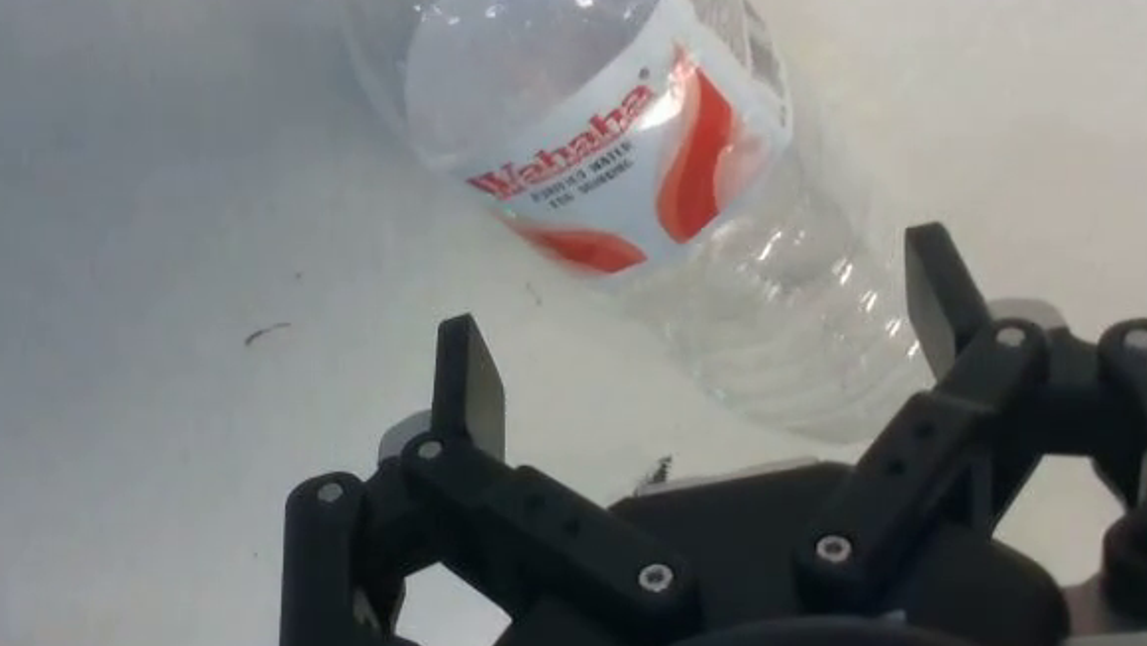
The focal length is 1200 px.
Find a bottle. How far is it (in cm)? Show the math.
Pixel: (619, 113)
Opposite edges: (565, 263), (760, 20)
Apparent size = sqrt((760 - 565)^2 + (263 - 20)^2) = 312 px
Physical size: about 6.2 cm
Depth = focal length * physical size / apparent size = 1200 * 6.2 / 312 = 23.8 cm
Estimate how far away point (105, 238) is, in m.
0.310
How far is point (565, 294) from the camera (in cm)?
35.1
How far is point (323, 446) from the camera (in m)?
0.396
